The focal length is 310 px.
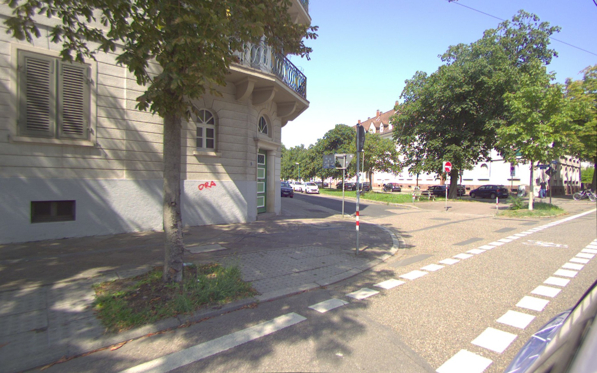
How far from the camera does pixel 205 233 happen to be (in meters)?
7.83

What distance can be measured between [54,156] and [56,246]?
191 cm

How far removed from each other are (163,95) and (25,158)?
15.3 feet

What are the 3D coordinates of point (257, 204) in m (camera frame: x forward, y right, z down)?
(10.60, -1.26, 0.71)

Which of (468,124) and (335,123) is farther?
(335,123)

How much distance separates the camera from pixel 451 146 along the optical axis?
79.6 feet

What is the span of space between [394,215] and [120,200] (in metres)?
11.6

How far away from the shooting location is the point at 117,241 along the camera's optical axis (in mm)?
6720

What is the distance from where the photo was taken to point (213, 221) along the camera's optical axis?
927cm

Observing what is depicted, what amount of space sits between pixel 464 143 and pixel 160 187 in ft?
74.8

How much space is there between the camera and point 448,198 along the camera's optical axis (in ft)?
79.2

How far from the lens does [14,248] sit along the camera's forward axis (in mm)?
5897

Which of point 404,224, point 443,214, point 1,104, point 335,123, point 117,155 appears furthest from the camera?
point 335,123

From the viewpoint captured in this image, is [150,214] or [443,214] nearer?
[150,214]

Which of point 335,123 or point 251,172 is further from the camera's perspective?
point 335,123

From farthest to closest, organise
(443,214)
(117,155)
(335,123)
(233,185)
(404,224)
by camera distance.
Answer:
(335,123)
(443,214)
(404,224)
(233,185)
(117,155)

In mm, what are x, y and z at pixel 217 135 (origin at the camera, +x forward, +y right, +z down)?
(9513, -2378, -1390)

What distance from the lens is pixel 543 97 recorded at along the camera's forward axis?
1561 cm

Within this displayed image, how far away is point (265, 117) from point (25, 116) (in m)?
6.95

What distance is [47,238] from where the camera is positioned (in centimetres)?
659

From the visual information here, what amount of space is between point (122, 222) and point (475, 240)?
9.08 meters

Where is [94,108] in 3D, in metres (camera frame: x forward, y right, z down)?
(7.12, -4.60, -1.64)

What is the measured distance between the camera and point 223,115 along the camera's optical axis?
949 cm
